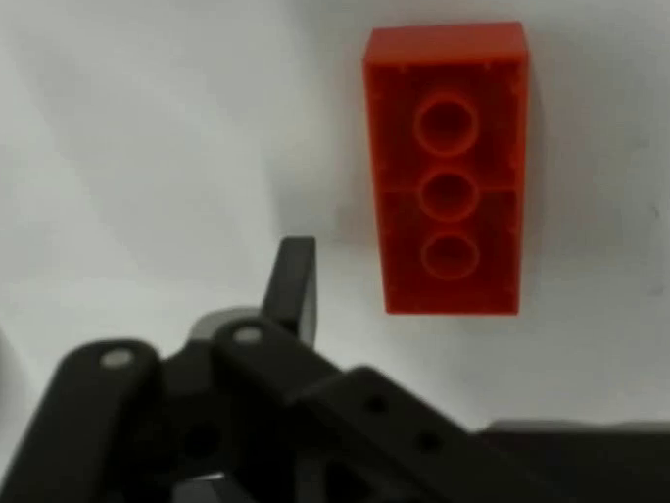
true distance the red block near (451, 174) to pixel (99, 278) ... 11.1 centimetres.
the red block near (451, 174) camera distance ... 16.0 centimetres.
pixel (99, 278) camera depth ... 21.3 centimetres.
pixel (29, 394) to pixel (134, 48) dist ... 13.2 centimetres.
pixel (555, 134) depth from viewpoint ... 16.5 centimetres.
